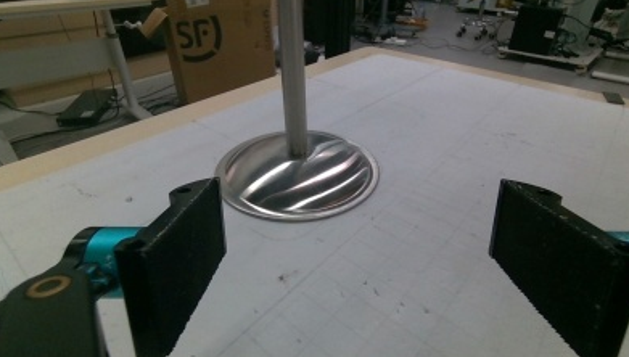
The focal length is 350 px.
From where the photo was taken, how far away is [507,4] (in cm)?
334.8

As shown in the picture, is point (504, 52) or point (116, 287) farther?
point (504, 52)

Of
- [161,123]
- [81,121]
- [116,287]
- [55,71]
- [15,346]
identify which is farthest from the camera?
[81,121]

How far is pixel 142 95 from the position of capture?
2.210 meters

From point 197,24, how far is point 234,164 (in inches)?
58.86

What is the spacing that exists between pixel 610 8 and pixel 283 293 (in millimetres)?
4048

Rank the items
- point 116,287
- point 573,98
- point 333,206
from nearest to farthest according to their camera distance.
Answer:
1. point 116,287
2. point 333,206
3. point 573,98

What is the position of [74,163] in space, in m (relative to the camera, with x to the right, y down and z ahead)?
(-0.234, -0.015, 0.346)

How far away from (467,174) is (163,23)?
163.4cm

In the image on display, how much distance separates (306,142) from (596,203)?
0.251m

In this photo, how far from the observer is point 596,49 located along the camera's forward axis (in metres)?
2.910

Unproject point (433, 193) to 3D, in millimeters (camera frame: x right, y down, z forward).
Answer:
(101, 13, 293)

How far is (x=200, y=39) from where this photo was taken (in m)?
1.616

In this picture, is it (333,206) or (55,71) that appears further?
(55,71)

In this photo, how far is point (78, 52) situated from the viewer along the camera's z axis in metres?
1.627

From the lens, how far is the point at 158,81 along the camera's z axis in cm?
242.2

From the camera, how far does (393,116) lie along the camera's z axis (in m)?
0.425

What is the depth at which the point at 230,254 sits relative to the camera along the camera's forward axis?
0.239 m

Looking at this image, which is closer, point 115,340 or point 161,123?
point 115,340

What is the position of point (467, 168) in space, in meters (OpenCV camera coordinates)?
(0.146, -0.010, 0.328)

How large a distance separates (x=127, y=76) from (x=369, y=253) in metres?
1.861

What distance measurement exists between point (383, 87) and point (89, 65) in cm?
169.8

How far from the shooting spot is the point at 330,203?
280 mm
